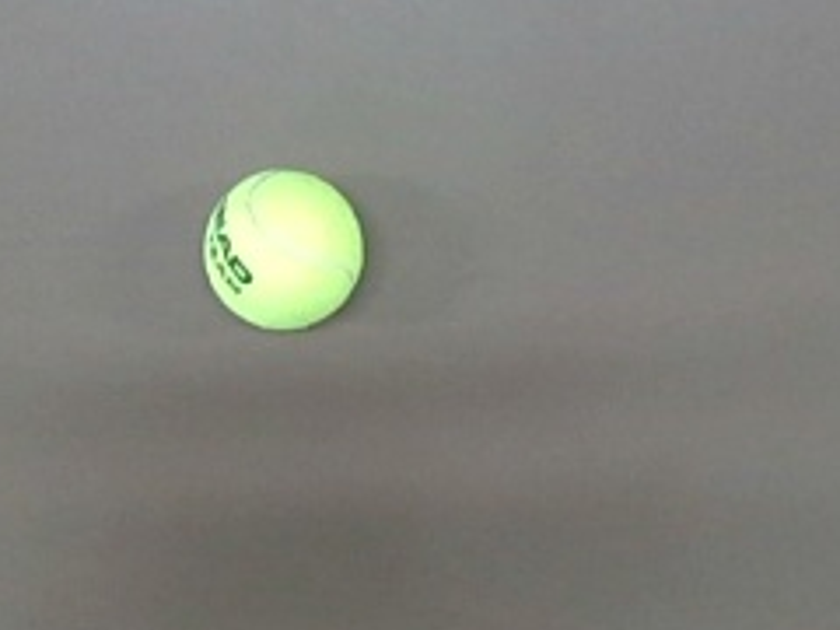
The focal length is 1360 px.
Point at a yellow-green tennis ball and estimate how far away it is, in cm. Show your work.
Position in the image: (285, 246)
Endpoints: (283, 169), (283, 330)
Apparent size = 330 − 169 = 161 px
Real size ≈ 6.6 cm
Depth = focal length × real size ÷ apparent size = 1360 × 6.6 ÷ 161 = 55.8 cm
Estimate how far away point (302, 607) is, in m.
0.619
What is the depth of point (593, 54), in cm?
59.5
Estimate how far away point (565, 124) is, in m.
0.598
